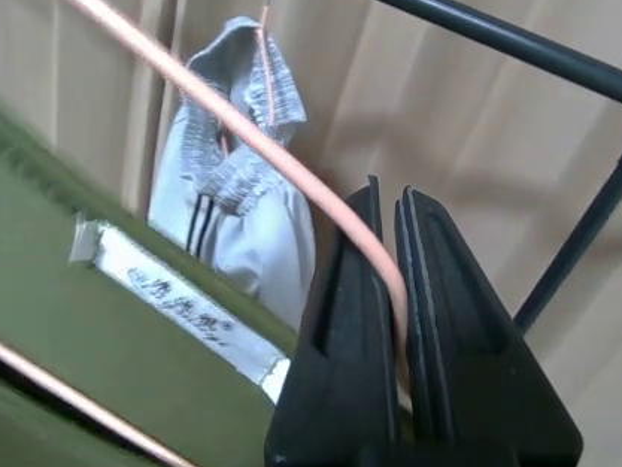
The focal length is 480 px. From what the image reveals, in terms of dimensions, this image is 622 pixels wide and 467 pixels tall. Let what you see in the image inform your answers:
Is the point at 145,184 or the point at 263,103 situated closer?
the point at 263,103

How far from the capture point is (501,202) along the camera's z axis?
640 mm

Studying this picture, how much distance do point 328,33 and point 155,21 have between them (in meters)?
0.283

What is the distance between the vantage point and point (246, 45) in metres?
0.485

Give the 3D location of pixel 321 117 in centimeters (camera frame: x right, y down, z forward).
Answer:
(1.7, -16.1, 66.9)

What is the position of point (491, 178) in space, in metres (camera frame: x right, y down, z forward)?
(0.244, -0.074, 0.630)

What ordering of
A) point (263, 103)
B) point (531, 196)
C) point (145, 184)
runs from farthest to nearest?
point (145, 184), point (531, 196), point (263, 103)

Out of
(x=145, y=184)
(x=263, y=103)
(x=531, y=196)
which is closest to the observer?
(x=263, y=103)

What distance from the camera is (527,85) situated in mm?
553

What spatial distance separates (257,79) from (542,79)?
0.336 metres

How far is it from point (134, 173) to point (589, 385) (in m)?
0.867

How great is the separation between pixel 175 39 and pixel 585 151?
58.5cm

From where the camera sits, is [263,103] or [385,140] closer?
[263,103]

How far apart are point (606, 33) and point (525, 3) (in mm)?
91

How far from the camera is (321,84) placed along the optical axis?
25.33 inches

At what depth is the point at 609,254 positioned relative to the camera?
62.5cm

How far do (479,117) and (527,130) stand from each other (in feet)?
0.201

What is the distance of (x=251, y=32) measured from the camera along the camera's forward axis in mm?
468

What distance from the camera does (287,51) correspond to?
63.2cm

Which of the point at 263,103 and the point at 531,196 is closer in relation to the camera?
the point at 263,103

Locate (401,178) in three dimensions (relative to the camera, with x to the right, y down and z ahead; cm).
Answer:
(13.2, -7.8, 68.0)

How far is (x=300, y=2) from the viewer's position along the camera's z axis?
1.932ft

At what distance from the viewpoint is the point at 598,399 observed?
76.7 cm
